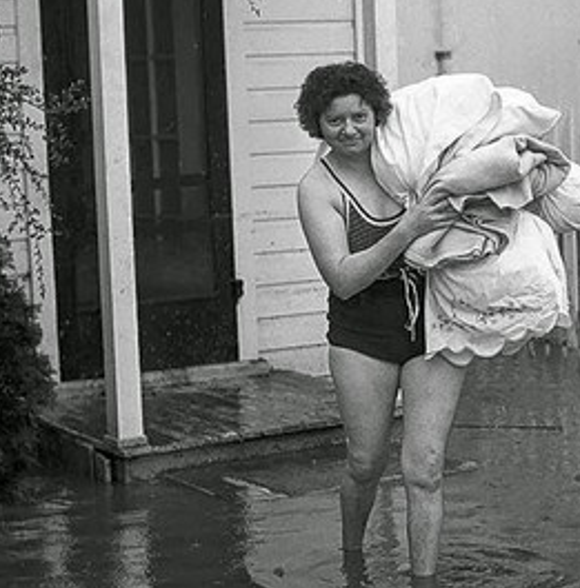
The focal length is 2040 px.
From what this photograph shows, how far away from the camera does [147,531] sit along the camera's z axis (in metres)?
8.42

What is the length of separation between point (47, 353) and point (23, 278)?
2.69 ft

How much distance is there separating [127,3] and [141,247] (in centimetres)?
130

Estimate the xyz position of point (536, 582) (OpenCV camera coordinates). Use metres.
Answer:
(0.87, 1.02, 7.26)

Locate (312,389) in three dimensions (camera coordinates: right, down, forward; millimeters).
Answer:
(116, 492, 10584)

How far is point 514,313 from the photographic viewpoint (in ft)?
21.8

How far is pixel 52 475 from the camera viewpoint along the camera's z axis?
971 centimetres

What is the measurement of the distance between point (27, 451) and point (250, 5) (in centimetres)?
300

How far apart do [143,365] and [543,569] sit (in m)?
3.90

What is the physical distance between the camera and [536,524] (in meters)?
8.18

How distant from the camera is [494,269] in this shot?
664 centimetres

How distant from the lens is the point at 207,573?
7.67 metres

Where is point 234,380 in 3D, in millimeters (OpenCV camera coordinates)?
(-294, 460, 10959)

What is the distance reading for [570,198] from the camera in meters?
6.83

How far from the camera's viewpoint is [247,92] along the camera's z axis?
11010 mm

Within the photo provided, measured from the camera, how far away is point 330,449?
32.1ft
